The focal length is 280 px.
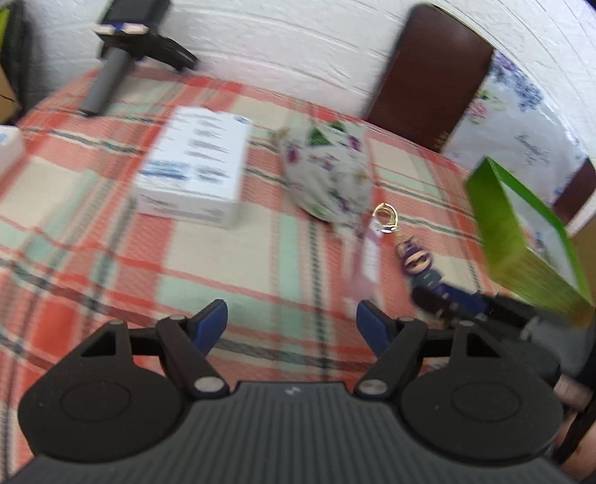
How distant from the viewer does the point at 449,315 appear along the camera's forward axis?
0.586 ft

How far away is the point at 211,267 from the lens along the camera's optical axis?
0.181 meters

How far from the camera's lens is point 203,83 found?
342 mm

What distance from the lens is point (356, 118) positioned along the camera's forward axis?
0.427m

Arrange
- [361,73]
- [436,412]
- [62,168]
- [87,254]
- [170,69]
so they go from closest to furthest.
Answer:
1. [436,412]
2. [87,254]
3. [62,168]
4. [170,69]
5. [361,73]

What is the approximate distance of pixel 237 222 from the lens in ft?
0.689

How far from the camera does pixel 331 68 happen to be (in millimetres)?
381

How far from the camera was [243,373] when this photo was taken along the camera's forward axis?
147 mm

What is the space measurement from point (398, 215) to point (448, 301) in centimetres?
12.4

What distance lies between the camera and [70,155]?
19.8 cm

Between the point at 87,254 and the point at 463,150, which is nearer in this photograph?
the point at 87,254

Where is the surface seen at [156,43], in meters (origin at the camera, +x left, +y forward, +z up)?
(0.169, 0.254, 0.248)

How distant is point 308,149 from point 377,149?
178mm

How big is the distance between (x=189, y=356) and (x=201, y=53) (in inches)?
17.82

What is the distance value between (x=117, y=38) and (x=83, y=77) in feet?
0.433

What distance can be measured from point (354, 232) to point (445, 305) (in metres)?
0.093

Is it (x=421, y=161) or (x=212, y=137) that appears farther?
(x=421, y=161)

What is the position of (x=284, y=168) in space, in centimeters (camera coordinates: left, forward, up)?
(0.5, 24.9, 6.6)

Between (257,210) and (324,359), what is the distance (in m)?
0.126

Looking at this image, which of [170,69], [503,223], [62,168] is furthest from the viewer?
[170,69]

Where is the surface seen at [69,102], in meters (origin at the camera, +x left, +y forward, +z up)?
(0.284, 0.239, 0.177)

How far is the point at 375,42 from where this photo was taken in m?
0.339

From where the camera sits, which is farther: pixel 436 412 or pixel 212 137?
pixel 212 137
